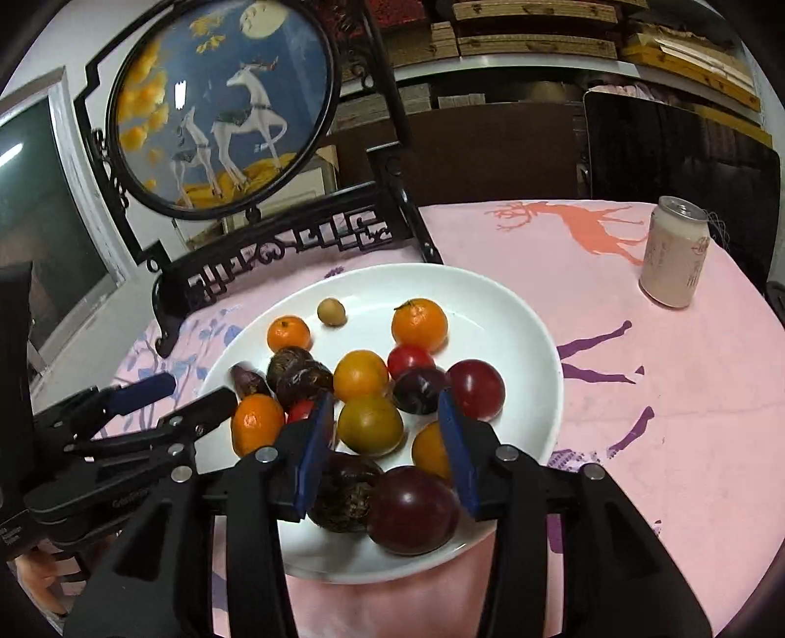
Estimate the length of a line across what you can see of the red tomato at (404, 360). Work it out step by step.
Physical size ≈ 2.7 cm
Opposite edges: (387, 366), (427, 352)
Apparent size = sqrt((427 - 387)^2 + (366 - 352)^2) = 42 px
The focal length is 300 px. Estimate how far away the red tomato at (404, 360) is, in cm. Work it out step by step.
Depth = focal length * physical size / apparent size = 300 * 2.7 / 42 = 19.3 cm
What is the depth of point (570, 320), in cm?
21.4
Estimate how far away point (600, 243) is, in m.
0.285
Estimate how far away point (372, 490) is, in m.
0.116
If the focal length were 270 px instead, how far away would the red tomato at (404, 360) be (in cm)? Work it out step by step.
Depth = focal length * physical size / apparent size = 270 * 2.7 / 42 = 17.4 cm
